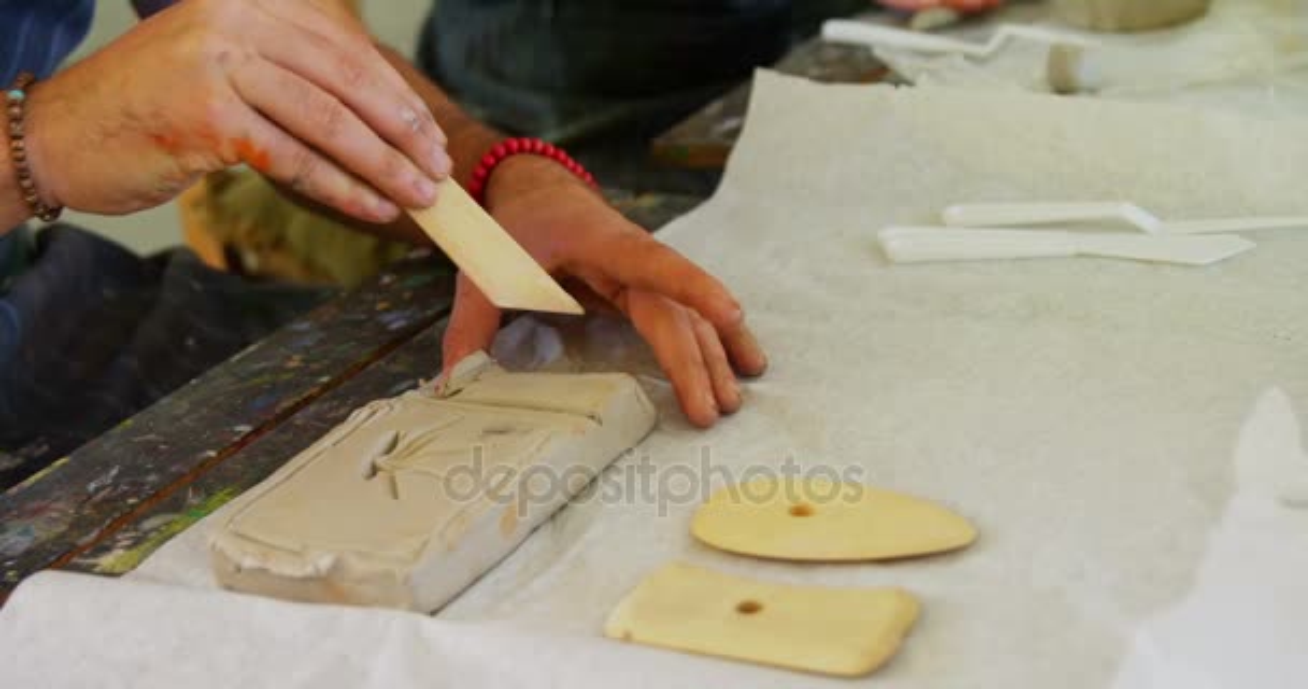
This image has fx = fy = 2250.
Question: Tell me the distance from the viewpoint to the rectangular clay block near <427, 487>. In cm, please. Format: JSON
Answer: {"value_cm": 82.3}

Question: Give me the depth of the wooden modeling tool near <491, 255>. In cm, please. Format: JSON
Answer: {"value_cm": 86.8}

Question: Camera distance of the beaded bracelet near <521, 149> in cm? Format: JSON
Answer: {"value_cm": 107.7}

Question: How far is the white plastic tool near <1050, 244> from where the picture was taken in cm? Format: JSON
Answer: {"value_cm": 102.9}

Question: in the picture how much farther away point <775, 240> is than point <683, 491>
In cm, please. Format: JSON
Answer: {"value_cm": 21.9}

